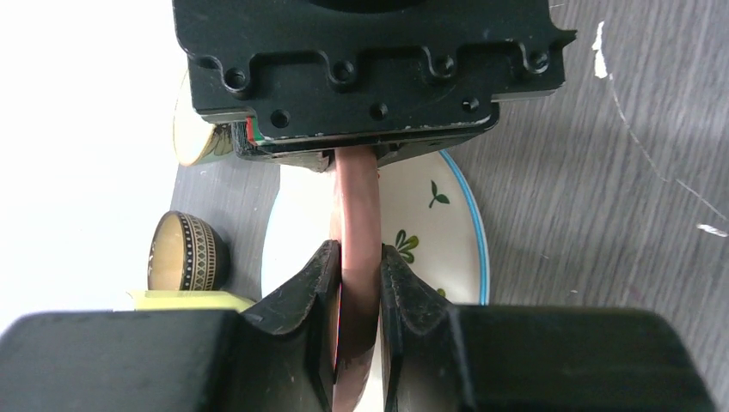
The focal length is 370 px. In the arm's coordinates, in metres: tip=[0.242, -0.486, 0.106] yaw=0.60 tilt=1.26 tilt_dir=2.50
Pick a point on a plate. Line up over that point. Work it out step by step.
Plate: at (431, 216)
Where the gripper would land: (460, 265)
Error right in the picture ≈ -0.016 m
Error up in the picture ≈ 0.030 m
Picture right, in the arm's axes = (cos(yaw), sin(yaw)) = (cos(0.60), sin(0.60)) = (0.825, 0.565)
Picture up, in the arm's axes = (-sin(yaw), cos(yaw)) = (-0.565, 0.825)
Move = error right × picture right + error up × picture up = -0.016 × (0.825, 0.565) + 0.030 × (-0.565, 0.825) = (-0.030, 0.016) m
Goal = tip + move = (0.242, -0.486) + (-0.030, 0.016) = (0.212, -0.470) m
Distance to move = √((-0.030)² + 0.016²) = 0.034 m
Lined up already (within 0.02 m)? 0.034 ≥ 0.02, so no
